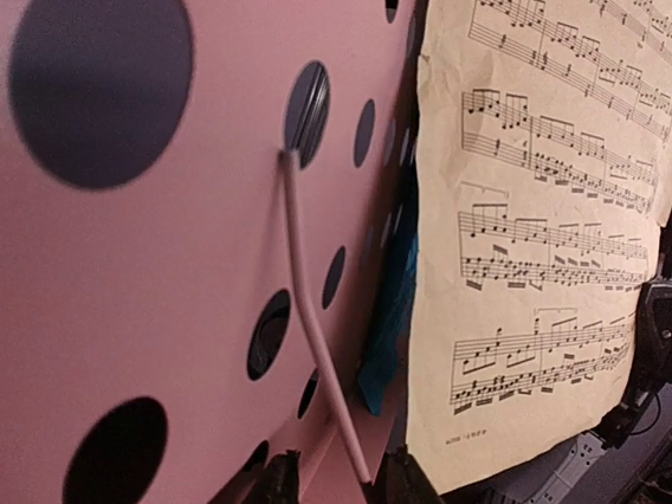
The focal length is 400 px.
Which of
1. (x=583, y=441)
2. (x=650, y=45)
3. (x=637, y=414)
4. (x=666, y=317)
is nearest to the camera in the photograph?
(x=650, y=45)

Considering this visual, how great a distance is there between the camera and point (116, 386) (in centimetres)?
4.5

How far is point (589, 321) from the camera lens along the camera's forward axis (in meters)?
0.168

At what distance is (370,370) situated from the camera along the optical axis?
0.820ft

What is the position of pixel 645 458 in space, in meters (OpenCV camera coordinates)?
(0.654, 0.428, 0.583)

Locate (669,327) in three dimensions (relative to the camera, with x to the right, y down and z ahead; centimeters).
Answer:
(23.9, 5.1, 21.3)

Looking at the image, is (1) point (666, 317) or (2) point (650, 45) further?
(1) point (666, 317)

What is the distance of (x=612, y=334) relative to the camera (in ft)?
0.580

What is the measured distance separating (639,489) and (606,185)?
0.846 metres

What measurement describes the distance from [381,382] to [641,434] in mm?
737

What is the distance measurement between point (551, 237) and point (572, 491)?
851 millimetres

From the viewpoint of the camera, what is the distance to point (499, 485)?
77.2 centimetres

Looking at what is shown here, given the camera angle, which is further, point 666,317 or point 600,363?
point 666,317

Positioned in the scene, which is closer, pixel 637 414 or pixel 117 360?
pixel 117 360

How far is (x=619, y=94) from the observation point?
0.503 ft

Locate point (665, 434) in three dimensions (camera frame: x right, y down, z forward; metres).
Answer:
(0.676, 0.367, 0.559)

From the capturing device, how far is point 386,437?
0.251 metres

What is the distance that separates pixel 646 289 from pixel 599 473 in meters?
0.739

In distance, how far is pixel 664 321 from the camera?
0.702ft

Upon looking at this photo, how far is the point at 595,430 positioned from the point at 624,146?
0.563 m

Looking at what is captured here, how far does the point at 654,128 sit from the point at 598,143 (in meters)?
0.053

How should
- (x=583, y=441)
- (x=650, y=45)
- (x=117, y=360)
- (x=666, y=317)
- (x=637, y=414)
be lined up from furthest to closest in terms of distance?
(x=583, y=441) → (x=637, y=414) → (x=666, y=317) → (x=650, y=45) → (x=117, y=360)

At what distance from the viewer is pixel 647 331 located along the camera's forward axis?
0.200 metres
